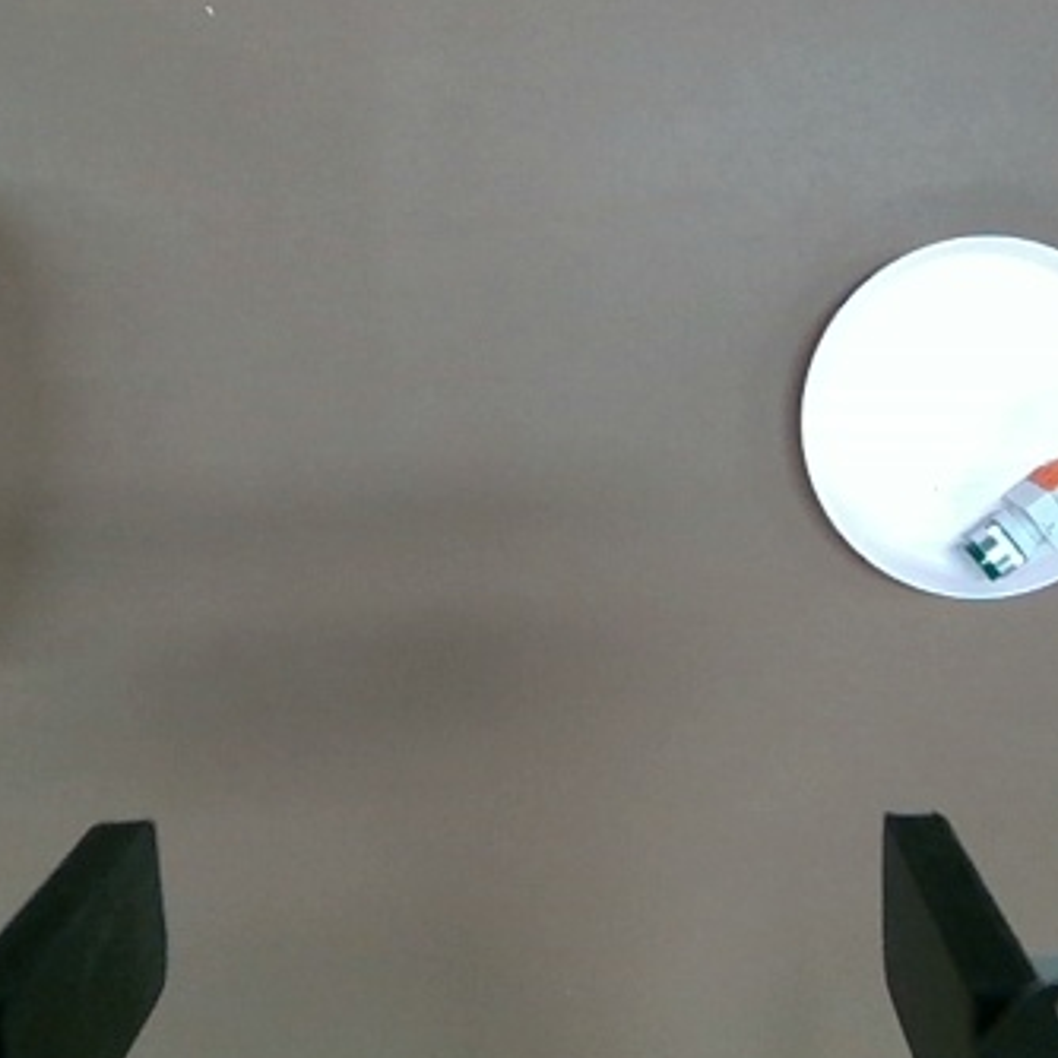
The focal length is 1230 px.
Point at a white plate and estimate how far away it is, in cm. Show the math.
Pixel: (986, 356)
Opposite edges: (983, 239), (983, 597)
Apparent span = 597 - 239 = 358 px
Physical span ~ 18.3 cm
Depth = focal length * physical span / apparent span = 1230 * 18.3 / 358 = 62.9 cm
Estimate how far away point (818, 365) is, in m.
0.623
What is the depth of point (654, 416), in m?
0.638
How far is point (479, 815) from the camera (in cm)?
65.9
